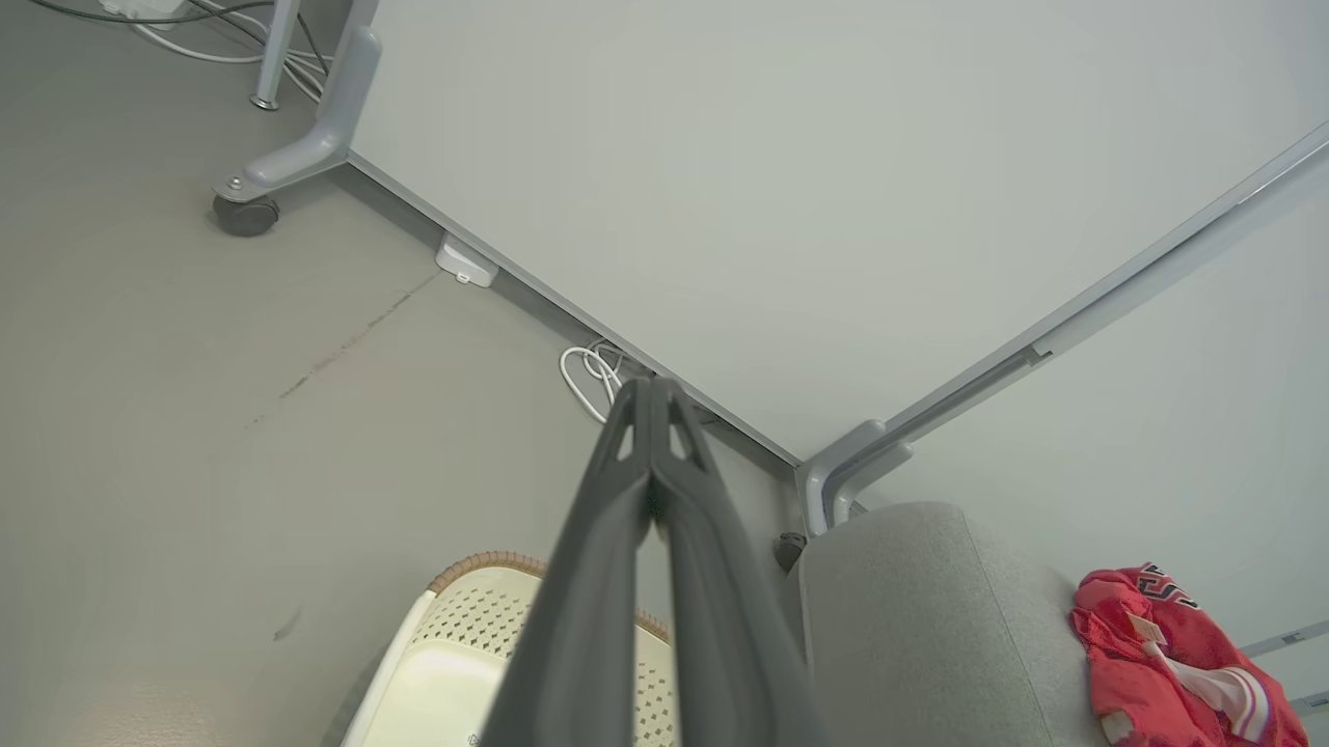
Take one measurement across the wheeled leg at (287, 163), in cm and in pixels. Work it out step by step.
Physical size ≈ 28.6 cm
Opposite edges: (227, 232), (378, 59)
Apparent size = sqrt((378 - 227)^2 + (232 - 59)^2) = 230 px
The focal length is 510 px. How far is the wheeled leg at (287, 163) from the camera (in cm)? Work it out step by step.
Depth = focal length * physical size / apparent size = 510 * 28.6 / 230 = 63.4 cm
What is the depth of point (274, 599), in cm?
41.0
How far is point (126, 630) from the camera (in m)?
0.340
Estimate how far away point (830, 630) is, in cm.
58.3
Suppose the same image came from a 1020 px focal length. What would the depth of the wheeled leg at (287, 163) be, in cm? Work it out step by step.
Depth = focal length * physical size / apparent size = 1020 * 28.6 / 230 = 126.8 cm
